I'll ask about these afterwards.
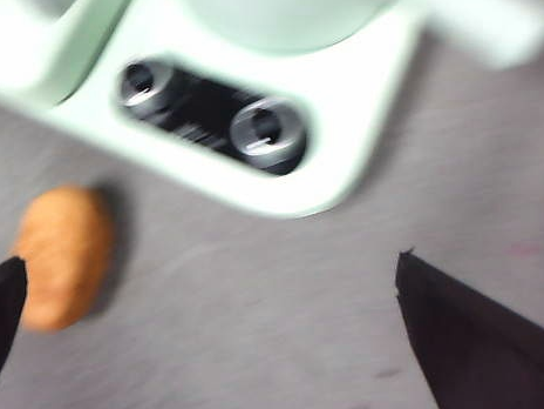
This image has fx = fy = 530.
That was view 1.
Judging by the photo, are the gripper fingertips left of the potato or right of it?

Right

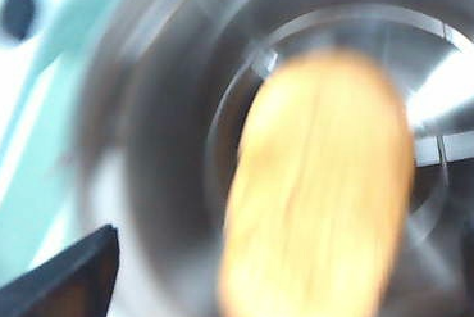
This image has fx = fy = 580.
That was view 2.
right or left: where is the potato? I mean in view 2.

Right

